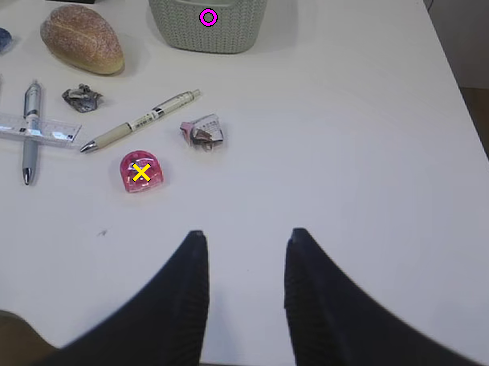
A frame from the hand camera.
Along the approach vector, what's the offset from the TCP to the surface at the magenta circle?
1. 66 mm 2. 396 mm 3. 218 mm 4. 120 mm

2. 396 mm

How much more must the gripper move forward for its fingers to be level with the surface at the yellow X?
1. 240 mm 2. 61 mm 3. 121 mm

1. 240 mm

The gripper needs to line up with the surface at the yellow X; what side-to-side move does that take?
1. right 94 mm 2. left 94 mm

2. left 94 mm

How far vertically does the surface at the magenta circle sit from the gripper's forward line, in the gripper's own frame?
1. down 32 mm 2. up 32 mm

2. up 32 mm

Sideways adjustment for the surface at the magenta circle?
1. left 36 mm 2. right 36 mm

1. left 36 mm

